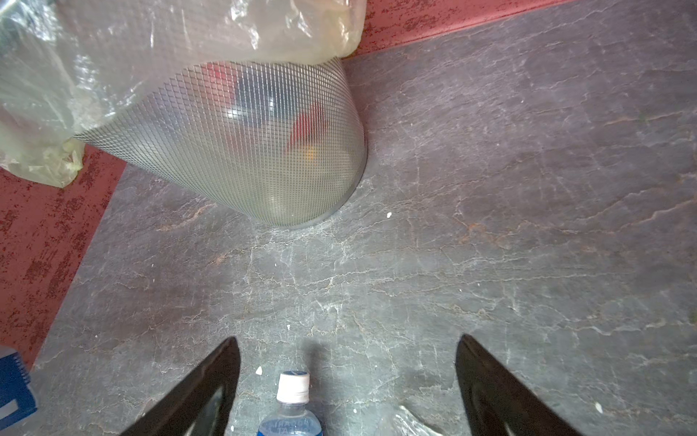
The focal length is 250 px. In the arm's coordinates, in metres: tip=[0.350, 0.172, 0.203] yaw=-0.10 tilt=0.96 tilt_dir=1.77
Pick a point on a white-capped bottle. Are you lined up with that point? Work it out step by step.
White-capped bottle: at (294, 420)
Going straight down, the gripper lands at: (412, 340)
Error right in the image ≈ -0.108 m
Error up in the image ≈ -0.062 m
Image right, in the arm's axes = (cos(yaw), sin(yaw)) = (cos(-0.10), sin(-0.10)) = (0.995, -0.100)
Image up, in the arm's axes = (-sin(yaw), cos(yaw)) = (0.100, 0.995)
Move = error right × image right + error up × image up = -0.108 × (0.995, -0.100) + (-0.062) × (0.100, 0.995) = (-0.114, -0.051) m
New position = tip + move = (0.350, 0.172) + (-0.114, -0.051) = (0.236, 0.121) m
Length of the move = √((-0.114)² + (-0.051)²) = 0.125 m
Lined up (within 0.02 m)? 0.125 ≥ 0.02, so no
